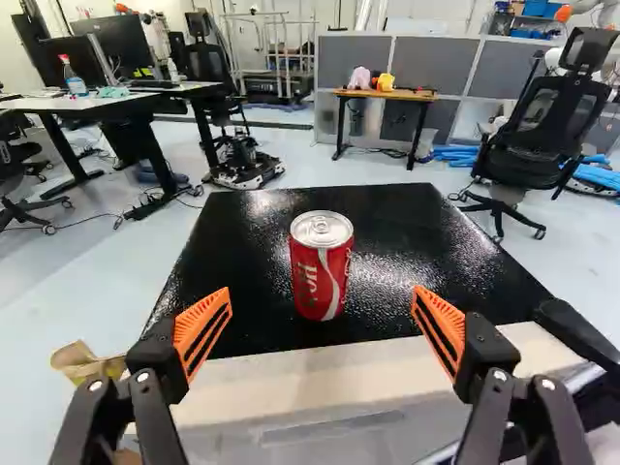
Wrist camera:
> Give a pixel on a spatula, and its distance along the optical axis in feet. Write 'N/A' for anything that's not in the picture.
N/A
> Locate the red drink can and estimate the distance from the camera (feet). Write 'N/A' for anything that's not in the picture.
(322, 266), 0.6 feet
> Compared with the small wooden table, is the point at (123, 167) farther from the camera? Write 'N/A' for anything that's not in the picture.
yes
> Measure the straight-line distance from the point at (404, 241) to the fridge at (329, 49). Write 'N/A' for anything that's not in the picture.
N/A
